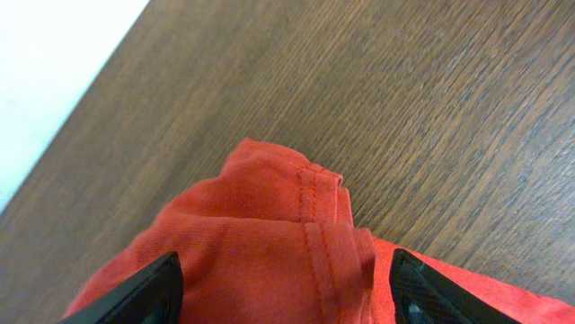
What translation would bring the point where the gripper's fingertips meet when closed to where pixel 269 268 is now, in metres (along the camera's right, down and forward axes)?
(-0.005, 0.002, 0.003)

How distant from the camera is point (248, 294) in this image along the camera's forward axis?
9.5 cm

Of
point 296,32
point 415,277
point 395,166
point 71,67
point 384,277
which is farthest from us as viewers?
point 71,67

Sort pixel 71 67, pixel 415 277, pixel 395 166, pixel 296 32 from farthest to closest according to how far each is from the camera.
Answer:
pixel 71 67 → pixel 296 32 → pixel 395 166 → pixel 415 277

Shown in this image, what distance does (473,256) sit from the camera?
0.390 feet

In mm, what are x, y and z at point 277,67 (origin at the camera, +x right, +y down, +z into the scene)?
(-7, -55, 169)

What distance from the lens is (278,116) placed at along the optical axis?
0.533ft

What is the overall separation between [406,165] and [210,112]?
0.379ft

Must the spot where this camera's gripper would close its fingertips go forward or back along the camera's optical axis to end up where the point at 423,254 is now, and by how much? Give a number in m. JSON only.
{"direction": "forward", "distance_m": 0.030}

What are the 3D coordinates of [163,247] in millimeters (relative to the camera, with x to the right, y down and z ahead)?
(-46, 31, 106)

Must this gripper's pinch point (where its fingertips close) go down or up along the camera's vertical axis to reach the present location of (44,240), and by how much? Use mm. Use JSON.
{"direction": "down", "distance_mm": 22}

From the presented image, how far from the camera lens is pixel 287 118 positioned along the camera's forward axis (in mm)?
161

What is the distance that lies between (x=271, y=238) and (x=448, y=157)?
0.087m

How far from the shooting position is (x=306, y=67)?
0.534ft

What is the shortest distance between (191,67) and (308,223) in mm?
140

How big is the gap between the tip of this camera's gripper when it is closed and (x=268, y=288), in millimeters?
10

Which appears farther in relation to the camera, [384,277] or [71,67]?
[71,67]

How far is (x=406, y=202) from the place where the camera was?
0.432 ft

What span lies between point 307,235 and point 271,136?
0.240 ft

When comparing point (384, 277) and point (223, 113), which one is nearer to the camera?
point (384, 277)

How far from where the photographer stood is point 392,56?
0.484ft

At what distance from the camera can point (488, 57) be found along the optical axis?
132mm

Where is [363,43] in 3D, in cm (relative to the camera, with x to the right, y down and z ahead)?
(4.0, -6.3, 15.4)

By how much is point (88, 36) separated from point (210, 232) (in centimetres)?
18.4

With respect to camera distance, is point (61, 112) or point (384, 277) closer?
point (384, 277)

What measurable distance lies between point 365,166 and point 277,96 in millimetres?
63

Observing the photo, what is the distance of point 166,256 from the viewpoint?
0.086m
